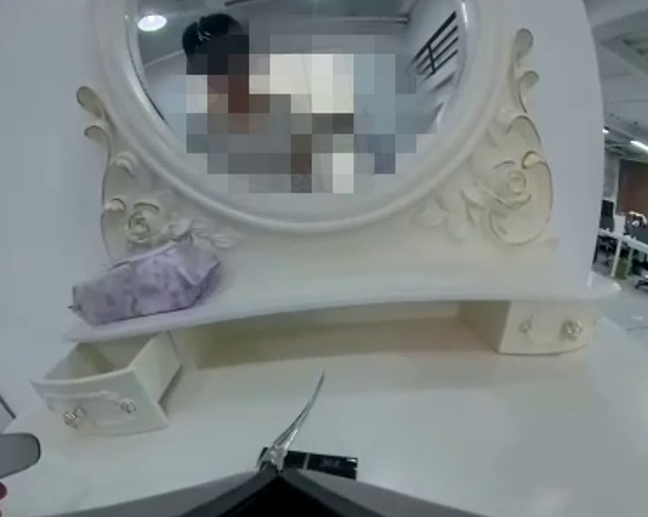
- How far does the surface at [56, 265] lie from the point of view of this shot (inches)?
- Close to 14.2 in.
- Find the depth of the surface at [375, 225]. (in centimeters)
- 34.9 cm, roughly.
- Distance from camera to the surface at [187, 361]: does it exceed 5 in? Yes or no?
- Yes.
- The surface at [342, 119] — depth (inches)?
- 13.2 in.
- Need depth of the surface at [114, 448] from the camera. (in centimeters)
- I'd say 16.0 cm.
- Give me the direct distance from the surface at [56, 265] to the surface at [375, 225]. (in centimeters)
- Straight line: 56.3 cm.
